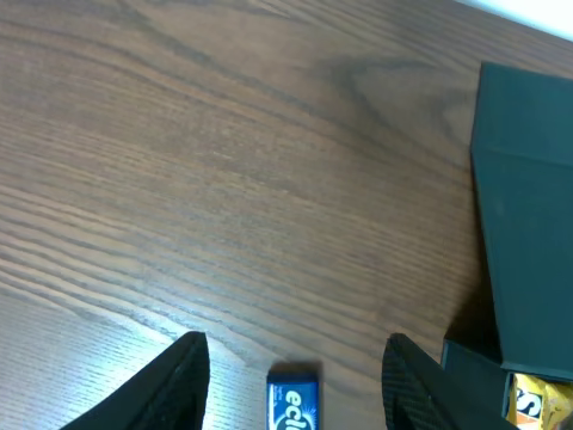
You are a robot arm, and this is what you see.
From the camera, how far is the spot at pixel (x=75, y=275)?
Relative to the camera, the spot at pixel (x=75, y=275) sits at a depth of 310 millimeters.
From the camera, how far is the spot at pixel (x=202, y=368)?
Relative to the camera, the spot at pixel (x=202, y=368) sits at a depth of 94 millimeters.
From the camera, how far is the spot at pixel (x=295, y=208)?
Relative to the camera, the spot at pixel (x=295, y=208) sits at a depth of 322 millimeters.
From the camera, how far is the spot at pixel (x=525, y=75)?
Relative to the camera, the spot at pixel (x=525, y=75) sits at a depth of 341 millimeters.
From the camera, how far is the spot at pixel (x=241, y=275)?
Relative to the camera, the spot at pixel (x=241, y=275) sits at a depth of 316 millimeters.
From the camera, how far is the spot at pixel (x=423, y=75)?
Relative to the camera, the spot at pixel (x=423, y=75) sits at a depth of 337 millimeters.
